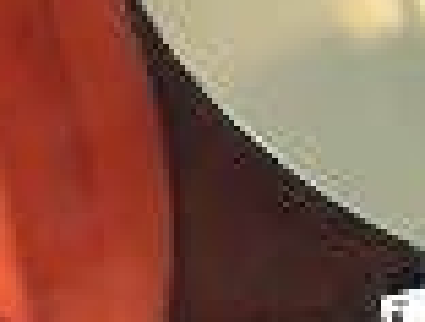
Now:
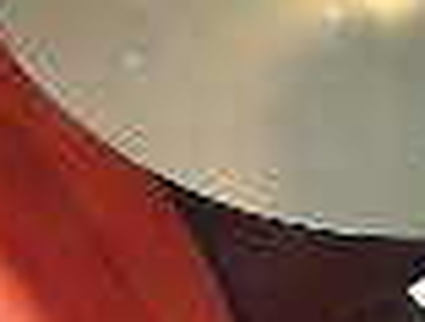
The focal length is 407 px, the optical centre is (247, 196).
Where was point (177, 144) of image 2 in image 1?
[227, 62]
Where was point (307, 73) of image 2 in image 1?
[388, 49]
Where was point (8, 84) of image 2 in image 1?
out of view
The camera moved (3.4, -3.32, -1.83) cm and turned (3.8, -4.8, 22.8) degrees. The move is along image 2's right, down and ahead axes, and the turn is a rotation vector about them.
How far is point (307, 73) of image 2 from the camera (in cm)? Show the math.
Same point in image 1: (388, 49)
Lens distortion: too large to triangulate
Depth: about 29.5 cm
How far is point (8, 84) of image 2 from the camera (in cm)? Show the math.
Same point in image 1: out of view, so can't triangulate
Depth: about 90.6 cm
